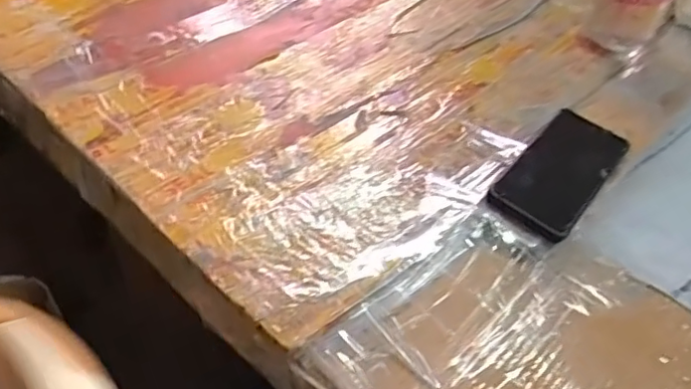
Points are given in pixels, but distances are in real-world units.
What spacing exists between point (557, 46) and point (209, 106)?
1.480 feet

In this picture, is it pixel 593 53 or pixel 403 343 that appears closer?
pixel 403 343

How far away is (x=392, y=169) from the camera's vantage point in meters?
0.59

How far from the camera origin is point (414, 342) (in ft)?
1.51

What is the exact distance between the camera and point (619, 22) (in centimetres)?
76.5

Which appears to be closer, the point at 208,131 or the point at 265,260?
the point at 265,260

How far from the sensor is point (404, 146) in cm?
60.9

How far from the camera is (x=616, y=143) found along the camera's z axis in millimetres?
614

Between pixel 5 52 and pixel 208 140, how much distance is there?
0.27 metres

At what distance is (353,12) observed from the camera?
784 millimetres

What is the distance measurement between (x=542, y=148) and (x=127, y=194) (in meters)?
0.39

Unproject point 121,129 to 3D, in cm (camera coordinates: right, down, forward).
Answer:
(-21.8, -6.3, 58.3)

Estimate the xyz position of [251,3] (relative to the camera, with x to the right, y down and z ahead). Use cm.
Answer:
(-12.0, -24.1, 76.2)

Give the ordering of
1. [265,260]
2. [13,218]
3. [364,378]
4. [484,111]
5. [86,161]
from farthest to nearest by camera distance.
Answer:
[13,218] > [484,111] > [86,161] > [265,260] > [364,378]

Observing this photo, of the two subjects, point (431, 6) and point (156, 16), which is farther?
point (431, 6)

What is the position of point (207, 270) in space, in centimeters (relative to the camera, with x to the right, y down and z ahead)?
(-11.0, 6.0, 47.9)

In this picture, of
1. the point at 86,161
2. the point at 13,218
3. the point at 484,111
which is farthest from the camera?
the point at 13,218

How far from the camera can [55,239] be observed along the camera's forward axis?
4.390 feet

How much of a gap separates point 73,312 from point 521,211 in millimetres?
1159

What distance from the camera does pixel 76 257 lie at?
134.3 centimetres

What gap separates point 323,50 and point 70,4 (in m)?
0.32

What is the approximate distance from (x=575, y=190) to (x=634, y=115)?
6.37 inches

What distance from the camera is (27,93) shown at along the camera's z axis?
1.986 feet
